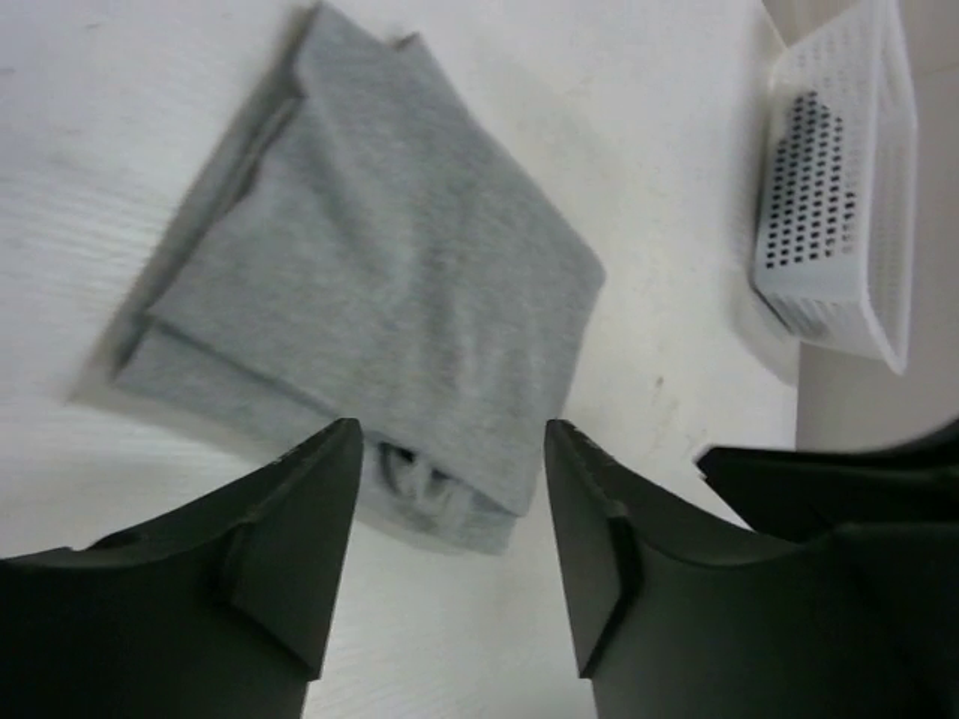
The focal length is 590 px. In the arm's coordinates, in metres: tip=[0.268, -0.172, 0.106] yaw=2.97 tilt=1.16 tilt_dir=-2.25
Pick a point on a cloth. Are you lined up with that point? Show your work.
Cloth: pixel (391, 280)
Going straight down, the gripper lands at: (289, 423)
Offset right in the picture ≈ 0.043 m
Offset up in the picture ≈ 0.055 m
Picture right, in the arm's axes = (cos(yaw), sin(yaw)) = (cos(2.97), sin(2.97)) = (-0.985, 0.171)
Picture up, in the arm's axes = (-sin(yaw), cos(yaw)) = (-0.171, -0.985)
Move = offset right · picture right + offset up · picture up = 0.043 · (-0.985, 0.171) + 0.055 · (-0.171, -0.985) = (-0.052, -0.047) m
New position = tip + move = (0.268, -0.172) + (-0.052, -0.047) = (0.216, -0.219) m
Length of the move = √((-0.052)² + (-0.047)²) = 0.070 m
Lined up (within 0.02 m)? 0.070 ≥ 0.02, so no
